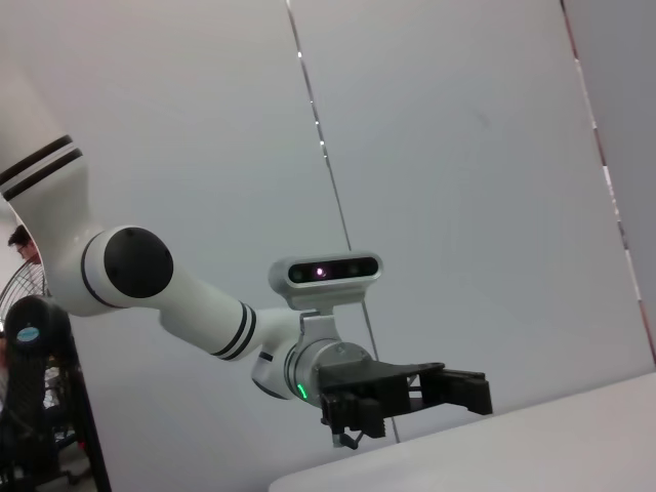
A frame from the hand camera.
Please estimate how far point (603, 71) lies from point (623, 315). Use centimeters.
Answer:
35.9 cm
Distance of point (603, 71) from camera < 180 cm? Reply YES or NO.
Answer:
YES
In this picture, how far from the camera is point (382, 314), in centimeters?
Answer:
88.9 cm
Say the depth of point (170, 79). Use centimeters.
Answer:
85.1 cm
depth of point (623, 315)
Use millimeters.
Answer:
940 mm
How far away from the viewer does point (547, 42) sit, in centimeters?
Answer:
92.4 cm
